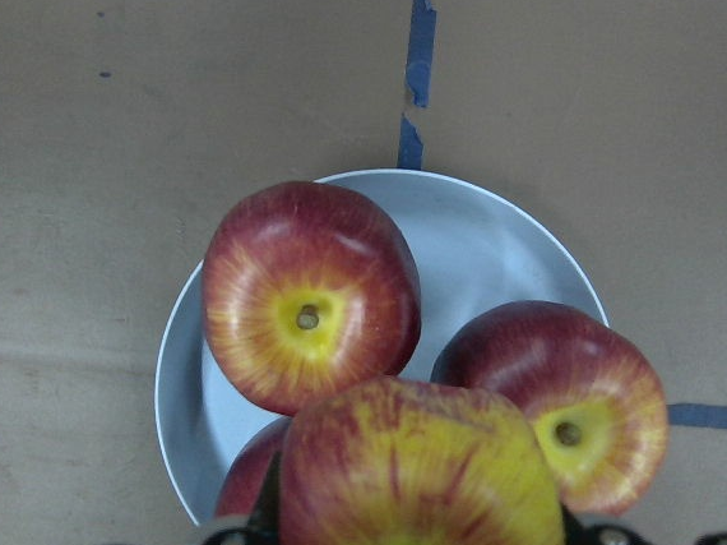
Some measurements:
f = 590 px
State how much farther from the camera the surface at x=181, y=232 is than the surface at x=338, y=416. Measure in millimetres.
114 millimetres

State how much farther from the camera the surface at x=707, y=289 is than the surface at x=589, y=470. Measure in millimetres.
68 millimetres

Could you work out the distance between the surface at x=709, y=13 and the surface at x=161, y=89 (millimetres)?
226 millimetres

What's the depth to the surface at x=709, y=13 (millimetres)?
242 millimetres

